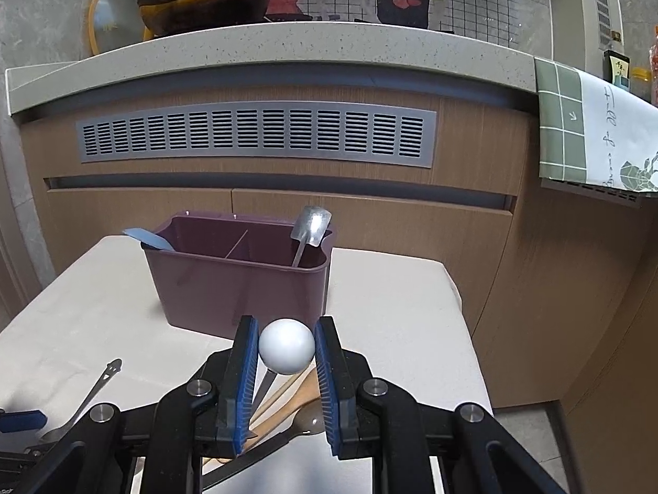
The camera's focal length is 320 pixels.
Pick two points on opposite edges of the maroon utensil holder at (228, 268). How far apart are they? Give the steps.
True size ≈ 13.4 cm
Opposite edges: (226, 338), (241, 215)
Size in the image = √((241 - 226)² + (338 - 215)²) = 124 px
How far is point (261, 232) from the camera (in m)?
0.35
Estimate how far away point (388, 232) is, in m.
0.47
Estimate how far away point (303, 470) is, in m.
0.20
